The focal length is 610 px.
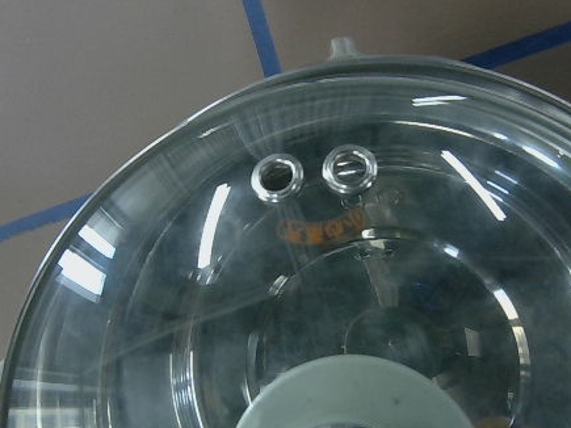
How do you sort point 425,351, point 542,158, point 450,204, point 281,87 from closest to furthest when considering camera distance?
1. point 542,158
2. point 281,87
3. point 450,204
4. point 425,351

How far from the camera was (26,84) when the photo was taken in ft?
1.264

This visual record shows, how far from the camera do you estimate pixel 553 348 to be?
25.3 cm

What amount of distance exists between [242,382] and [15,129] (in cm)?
22.7

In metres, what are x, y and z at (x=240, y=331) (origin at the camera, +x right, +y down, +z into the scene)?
(-0.020, 0.052, 0.269)

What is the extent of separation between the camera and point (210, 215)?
0.242 m

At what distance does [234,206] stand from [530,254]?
0.121m

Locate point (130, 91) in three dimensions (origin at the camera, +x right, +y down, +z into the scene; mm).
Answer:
(-92, -73, 369)

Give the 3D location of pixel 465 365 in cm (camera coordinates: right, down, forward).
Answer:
(8.1, 6.8, 26.8)

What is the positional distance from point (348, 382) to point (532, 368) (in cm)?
14.0

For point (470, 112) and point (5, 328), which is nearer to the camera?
point (470, 112)

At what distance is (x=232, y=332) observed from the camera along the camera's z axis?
26.8 centimetres

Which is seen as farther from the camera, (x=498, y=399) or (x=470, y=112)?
(x=498, y=399)

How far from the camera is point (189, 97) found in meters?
0.361

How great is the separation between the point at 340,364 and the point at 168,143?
0.102 metres

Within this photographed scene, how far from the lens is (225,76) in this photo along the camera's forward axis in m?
0.357

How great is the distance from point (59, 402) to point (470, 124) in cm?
17.7

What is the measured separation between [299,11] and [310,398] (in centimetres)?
25.2

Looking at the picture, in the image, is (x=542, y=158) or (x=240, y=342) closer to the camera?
(x=542, y=158)

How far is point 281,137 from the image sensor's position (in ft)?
0.747

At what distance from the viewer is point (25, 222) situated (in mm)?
380

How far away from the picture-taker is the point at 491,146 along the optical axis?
0.667 ft

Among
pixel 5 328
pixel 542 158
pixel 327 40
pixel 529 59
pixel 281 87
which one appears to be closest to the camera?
pixel 542 158
